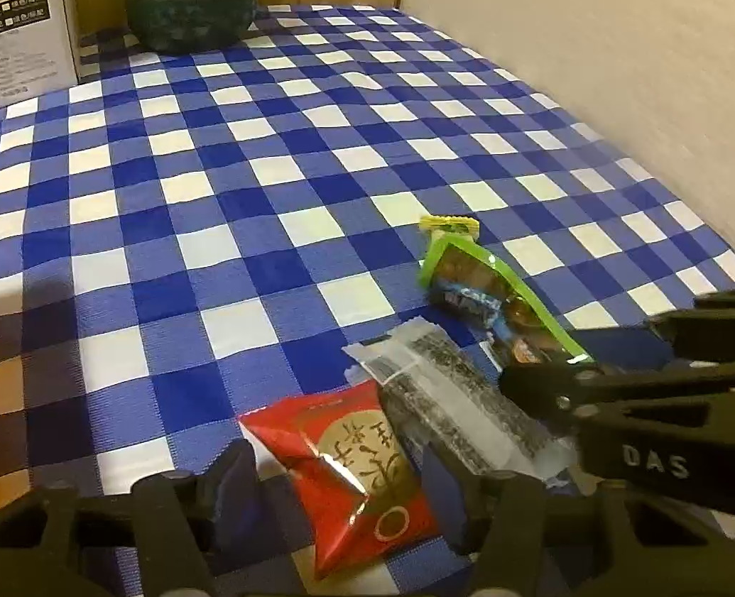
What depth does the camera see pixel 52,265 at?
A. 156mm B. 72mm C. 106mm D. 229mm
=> D. 229mm
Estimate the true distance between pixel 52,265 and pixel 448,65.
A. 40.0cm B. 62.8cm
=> A. 40.0cm
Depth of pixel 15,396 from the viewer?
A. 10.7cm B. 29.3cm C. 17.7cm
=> C. 17.7cm
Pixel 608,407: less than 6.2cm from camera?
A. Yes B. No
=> B. No
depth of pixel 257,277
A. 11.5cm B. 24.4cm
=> B. 24.4cm
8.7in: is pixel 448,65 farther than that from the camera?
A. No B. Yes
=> B. Yes
